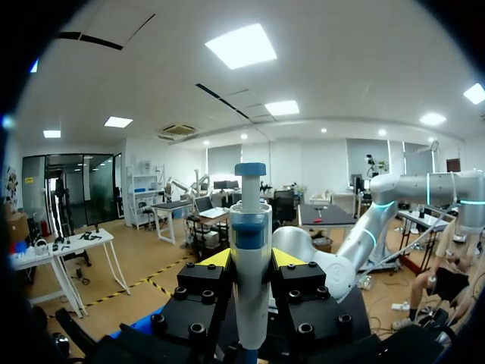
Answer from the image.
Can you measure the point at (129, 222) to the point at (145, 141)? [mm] About 2541 mm, straight-line.
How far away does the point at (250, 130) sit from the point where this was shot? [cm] Depth: 405.4 cm.
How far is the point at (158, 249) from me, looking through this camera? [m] The depth is 2.508 m.
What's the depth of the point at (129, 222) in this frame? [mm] Depth: 3730 mm.
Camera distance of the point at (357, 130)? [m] Its depth is about 3.376 m.
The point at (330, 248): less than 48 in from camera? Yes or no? no
